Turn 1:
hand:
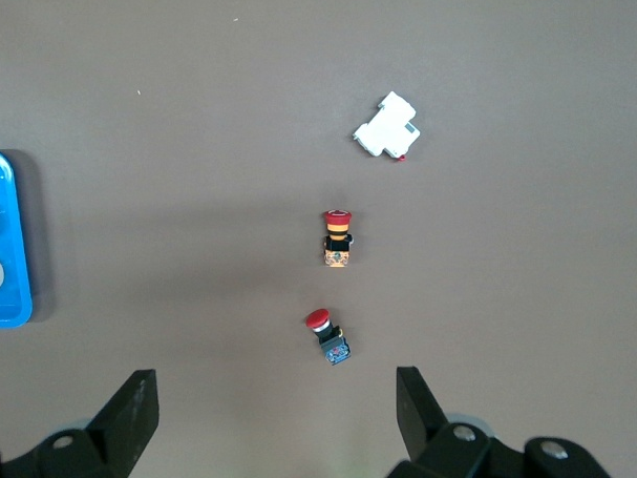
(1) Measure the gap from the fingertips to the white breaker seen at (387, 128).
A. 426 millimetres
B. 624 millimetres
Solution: A
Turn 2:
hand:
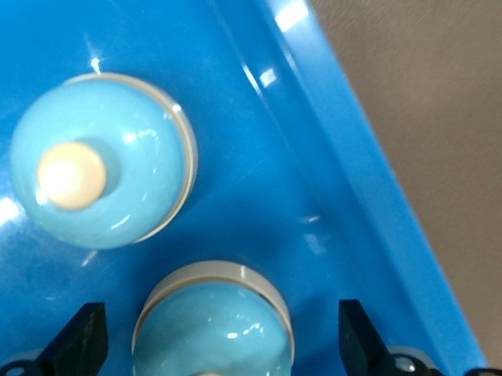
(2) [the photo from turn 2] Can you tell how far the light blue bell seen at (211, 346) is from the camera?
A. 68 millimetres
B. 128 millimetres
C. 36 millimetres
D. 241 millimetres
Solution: B
